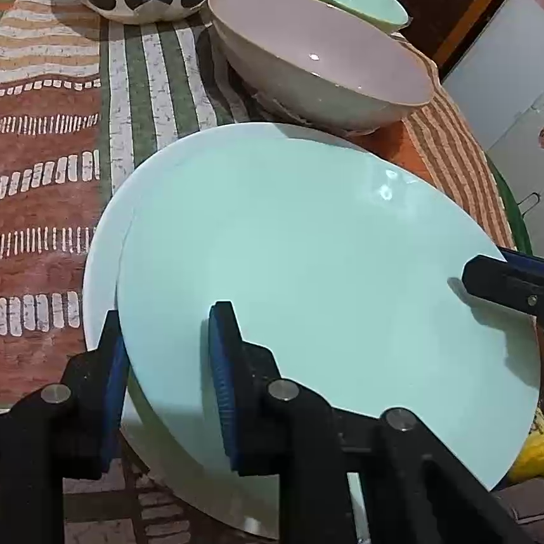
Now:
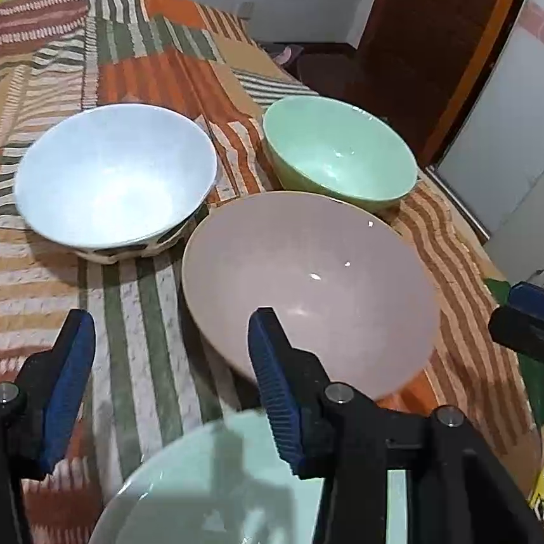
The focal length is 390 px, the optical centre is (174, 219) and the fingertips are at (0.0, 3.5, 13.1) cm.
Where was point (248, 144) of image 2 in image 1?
out of view
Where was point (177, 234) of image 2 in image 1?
[197, 4]
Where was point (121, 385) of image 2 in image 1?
[140, 99]
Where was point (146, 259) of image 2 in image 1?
[166, 22]
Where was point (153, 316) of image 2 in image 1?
[173, 53]
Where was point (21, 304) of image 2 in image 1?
[43, 48]
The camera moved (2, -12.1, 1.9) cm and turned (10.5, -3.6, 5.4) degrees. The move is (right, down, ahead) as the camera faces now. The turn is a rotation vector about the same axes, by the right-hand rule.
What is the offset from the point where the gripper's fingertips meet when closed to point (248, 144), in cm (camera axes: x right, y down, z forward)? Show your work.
Same point in image 1: out of view, so can't triangulate
Estimated depth ≈ 35.7 cm
Right of the camera ≈ 6.9 cm
Down from the camera ≈ -7.0 cm
Offset = (right, down, depth) − fingertips = (6.9, -7.0, 35.7) − (0.0, 3.5, 13.1) = (6.9, -10.5, 22.6) cm
Between the fingers? no
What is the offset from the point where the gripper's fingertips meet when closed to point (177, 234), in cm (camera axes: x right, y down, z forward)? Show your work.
Same point in image 1: (197, 4)
Lens distortion: too large to triangulate
Estimated depth ≈ 25.8 cm
Right of the camera = (x − centre x) × depth / focal length = (177 − 174) × 25.8 / 390 = 0.2 cm
Down from the camera = (y − centre y) × depth / focal length = (234 − 219) × 25.8 / 390 = 1.0 cm
Offset = (right, down, depth) − fingertips = (0.2, 1.0, 25.8) − (0.0, 3.5, 13.1) = (0.2, -2.5, 12.7) cm
Between the fingers? no
